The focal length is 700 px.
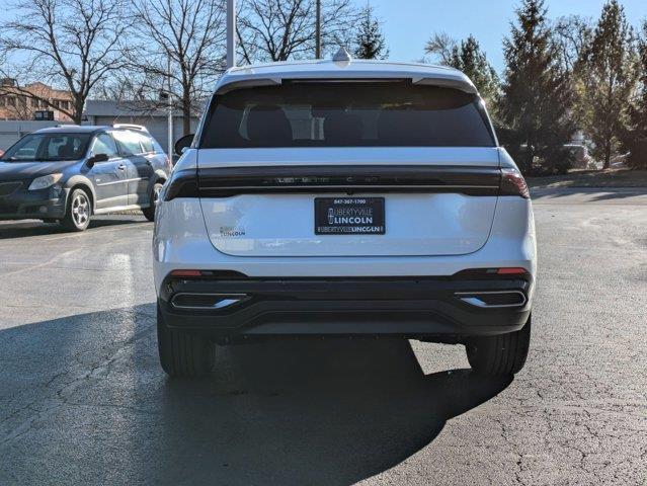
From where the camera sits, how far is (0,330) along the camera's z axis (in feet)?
18.8

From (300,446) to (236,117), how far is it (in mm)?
1814

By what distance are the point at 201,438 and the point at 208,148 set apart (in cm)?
152

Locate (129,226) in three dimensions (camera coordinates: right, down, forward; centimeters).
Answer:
(-371, -32, 1340)

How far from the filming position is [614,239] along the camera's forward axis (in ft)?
38.5

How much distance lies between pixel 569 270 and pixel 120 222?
29.8 ft

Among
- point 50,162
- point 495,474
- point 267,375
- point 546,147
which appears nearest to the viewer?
point 495,474

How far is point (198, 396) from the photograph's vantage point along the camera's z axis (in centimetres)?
421

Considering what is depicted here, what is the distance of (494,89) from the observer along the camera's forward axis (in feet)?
116

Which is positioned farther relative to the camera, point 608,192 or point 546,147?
point 546,147

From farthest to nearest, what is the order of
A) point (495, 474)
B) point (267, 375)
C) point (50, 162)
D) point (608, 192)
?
point (608, 192), point (50, 162), point (267, 375), point (495, 474)

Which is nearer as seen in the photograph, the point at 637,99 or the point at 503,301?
the point at 503,301

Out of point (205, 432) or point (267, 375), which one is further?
point (267, 375)

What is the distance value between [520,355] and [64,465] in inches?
105

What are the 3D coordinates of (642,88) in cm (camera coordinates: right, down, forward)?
(1442, -698, 3178)

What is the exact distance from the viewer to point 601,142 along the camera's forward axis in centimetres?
3369

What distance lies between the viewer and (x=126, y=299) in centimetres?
695

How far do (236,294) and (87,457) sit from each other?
3.46ft

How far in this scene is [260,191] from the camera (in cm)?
356

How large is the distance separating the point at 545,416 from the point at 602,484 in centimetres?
79

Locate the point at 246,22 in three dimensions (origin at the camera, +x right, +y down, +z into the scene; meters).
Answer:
(-2.78, -7.97, 25.44)

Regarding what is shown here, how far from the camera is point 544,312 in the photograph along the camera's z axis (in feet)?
21.0

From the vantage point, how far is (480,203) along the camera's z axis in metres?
3.62
